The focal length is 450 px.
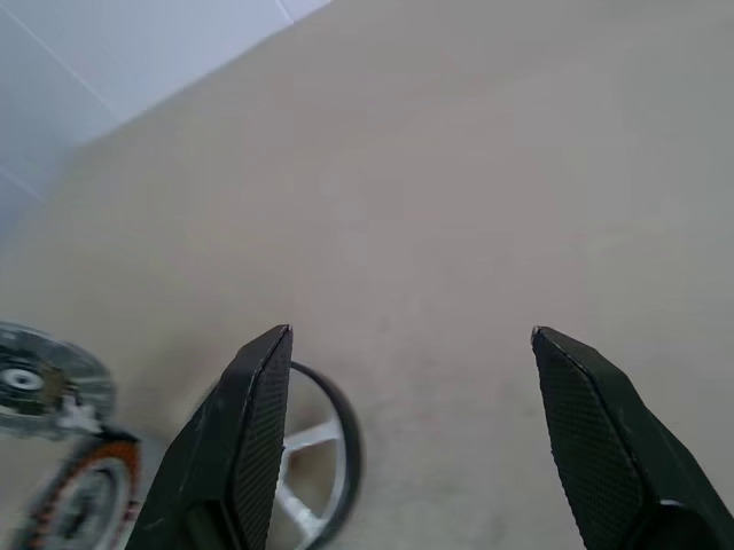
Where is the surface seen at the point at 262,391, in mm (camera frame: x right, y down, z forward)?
(-18, 20, 79)

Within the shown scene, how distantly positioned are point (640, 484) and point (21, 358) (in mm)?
241

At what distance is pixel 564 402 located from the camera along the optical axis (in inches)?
3.47

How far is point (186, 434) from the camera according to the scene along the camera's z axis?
7.1cm

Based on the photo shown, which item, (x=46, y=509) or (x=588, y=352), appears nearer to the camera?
(x=588, y=352)

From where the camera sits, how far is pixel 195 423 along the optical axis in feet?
0.238

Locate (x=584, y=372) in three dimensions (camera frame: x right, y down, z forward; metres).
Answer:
(0.040, 0.018, 0.081)

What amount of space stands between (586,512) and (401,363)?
5.01 inches

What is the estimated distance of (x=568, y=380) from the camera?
0.283 ft

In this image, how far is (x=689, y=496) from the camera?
0.061m

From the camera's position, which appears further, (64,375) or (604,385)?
(64,375)

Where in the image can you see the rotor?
(325, 457)

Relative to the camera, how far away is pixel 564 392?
3.47 inches

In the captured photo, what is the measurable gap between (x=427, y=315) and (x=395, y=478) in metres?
0.072

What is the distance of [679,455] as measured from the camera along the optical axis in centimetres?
6.7

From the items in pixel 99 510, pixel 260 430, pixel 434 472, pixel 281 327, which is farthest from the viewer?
pixel 99 510

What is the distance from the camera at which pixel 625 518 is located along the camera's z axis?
2.61 inches

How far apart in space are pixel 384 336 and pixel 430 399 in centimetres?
4.0
